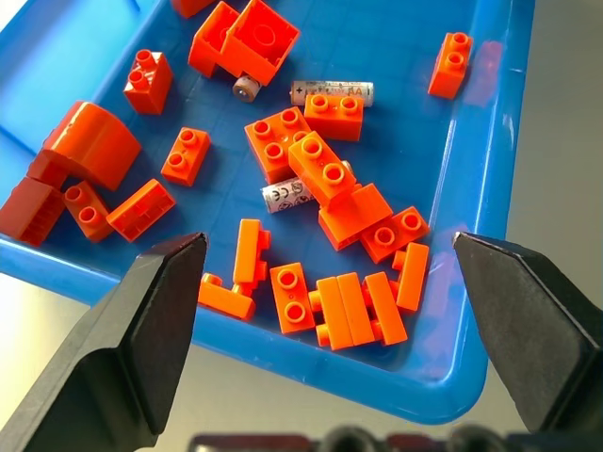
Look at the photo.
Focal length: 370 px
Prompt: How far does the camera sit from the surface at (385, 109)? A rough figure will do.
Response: 21 cm

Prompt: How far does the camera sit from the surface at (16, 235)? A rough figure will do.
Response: 16 cm

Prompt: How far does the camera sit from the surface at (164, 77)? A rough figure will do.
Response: 21 cm

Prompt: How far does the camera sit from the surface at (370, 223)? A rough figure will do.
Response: 17 cm

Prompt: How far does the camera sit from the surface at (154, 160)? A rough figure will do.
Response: 19 cm

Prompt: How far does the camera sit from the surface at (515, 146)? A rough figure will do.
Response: 14 cm

